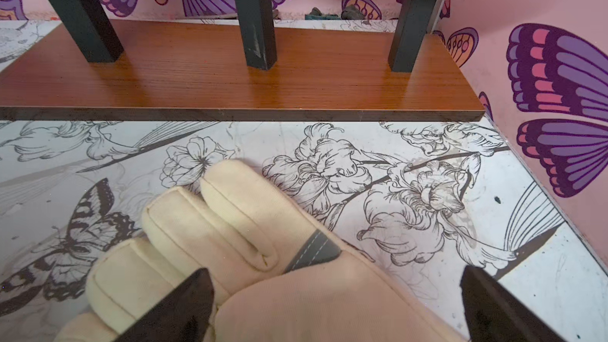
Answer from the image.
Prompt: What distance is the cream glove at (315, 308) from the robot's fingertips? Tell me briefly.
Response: I'd put it at 5.9 centimeters.

